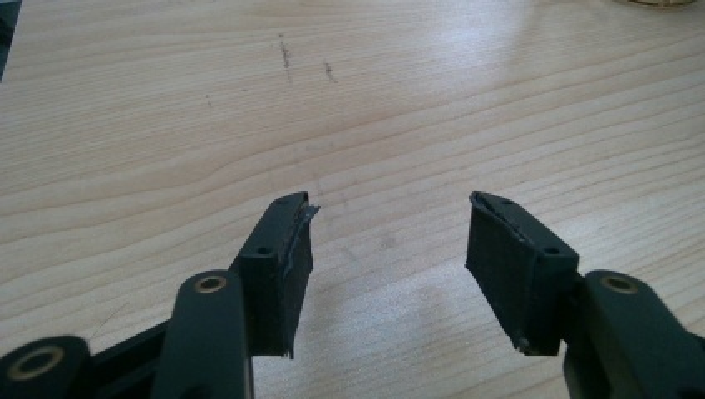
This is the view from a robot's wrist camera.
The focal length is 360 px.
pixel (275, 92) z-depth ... 7.4 inches.
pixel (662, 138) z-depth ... 6.6 inches.
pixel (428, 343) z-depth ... 4.9 inches.
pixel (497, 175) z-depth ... 6.3 inches.
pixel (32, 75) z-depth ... 7.8 inches.
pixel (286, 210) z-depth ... 3.6 inches.
